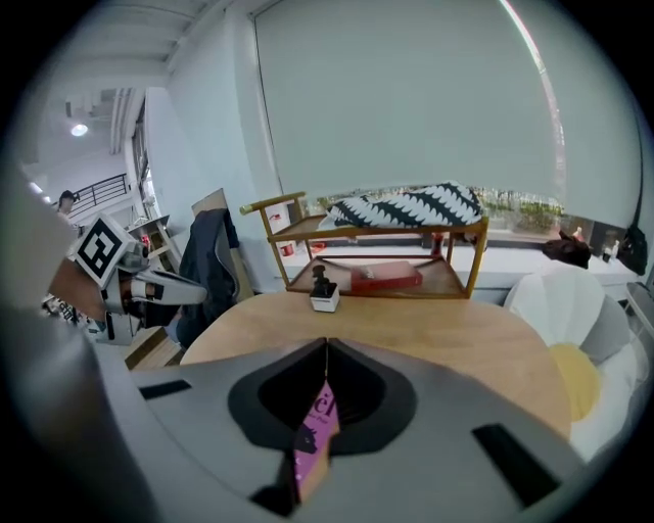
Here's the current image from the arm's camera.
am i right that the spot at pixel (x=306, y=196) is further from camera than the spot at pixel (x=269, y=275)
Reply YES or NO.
NO
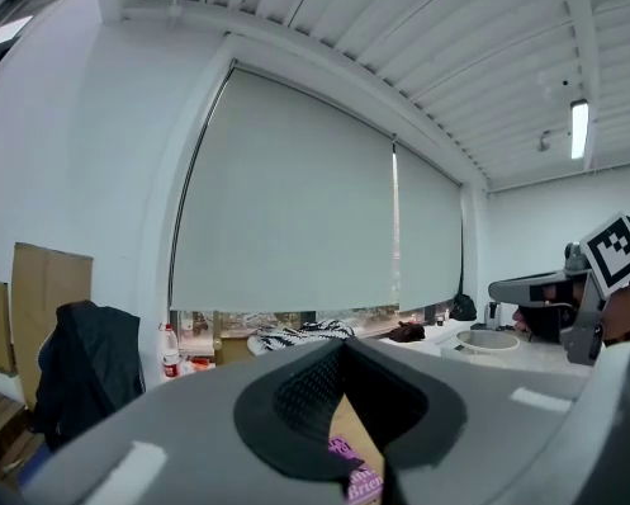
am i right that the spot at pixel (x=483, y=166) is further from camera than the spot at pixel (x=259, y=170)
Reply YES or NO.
YES
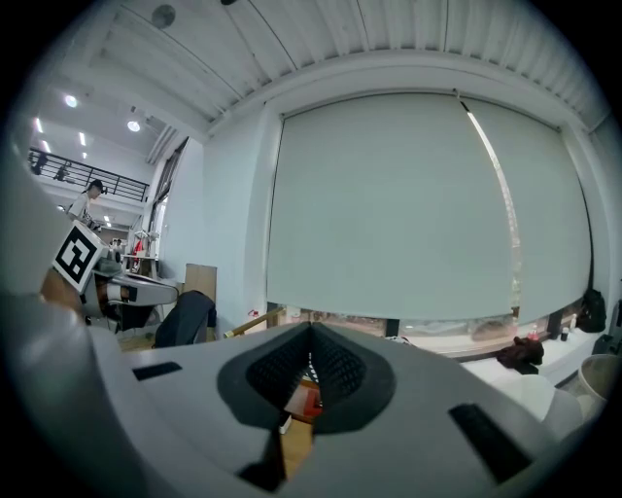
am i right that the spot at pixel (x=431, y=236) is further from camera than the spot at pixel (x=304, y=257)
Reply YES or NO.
NO
